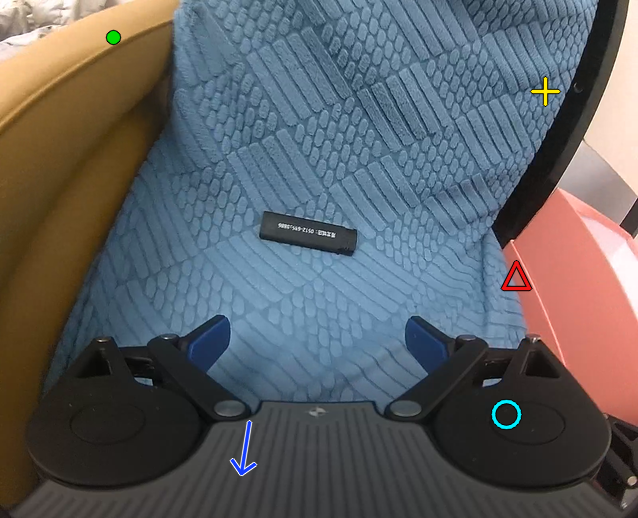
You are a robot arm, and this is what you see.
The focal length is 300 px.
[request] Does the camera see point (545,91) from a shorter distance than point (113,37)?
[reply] No.
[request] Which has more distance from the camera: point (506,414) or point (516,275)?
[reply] Point (516,275).
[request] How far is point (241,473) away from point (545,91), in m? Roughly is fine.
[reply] About 0.32 m.
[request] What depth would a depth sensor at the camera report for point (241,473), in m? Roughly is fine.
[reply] About 0.04 m.
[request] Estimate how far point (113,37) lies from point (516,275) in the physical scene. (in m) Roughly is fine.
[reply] About 0.40 m.
